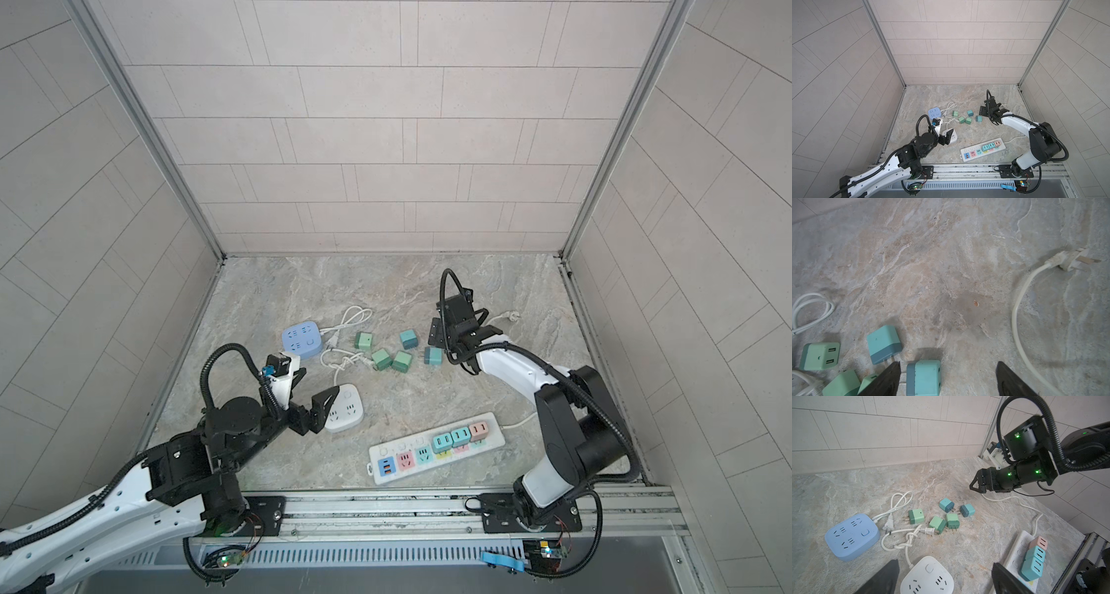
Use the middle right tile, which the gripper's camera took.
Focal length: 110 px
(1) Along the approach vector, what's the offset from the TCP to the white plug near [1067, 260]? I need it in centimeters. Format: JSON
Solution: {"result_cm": 10.6}
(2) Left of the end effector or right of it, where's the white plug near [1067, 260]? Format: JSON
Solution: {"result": "right"}
